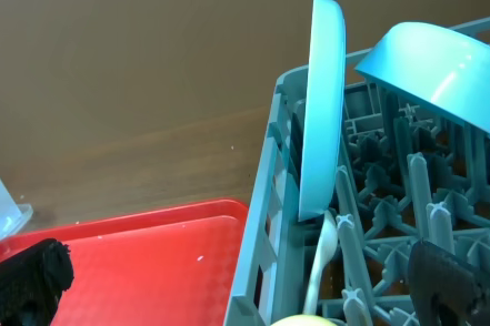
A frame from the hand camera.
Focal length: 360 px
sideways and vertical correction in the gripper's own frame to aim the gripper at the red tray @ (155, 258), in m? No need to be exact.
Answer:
In the gripper frame, pointing the fingers straight at the red tray @ (155, 258) calls for a shift of 0.09 meters to the left and 0.22 meters down.
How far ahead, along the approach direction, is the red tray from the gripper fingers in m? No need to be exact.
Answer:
The red tray is 0.22 meters ahead.
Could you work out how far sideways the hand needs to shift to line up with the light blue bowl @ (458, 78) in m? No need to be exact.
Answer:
Roughly 0.13 meters to the right for the light blue bowl @ (458, 78).
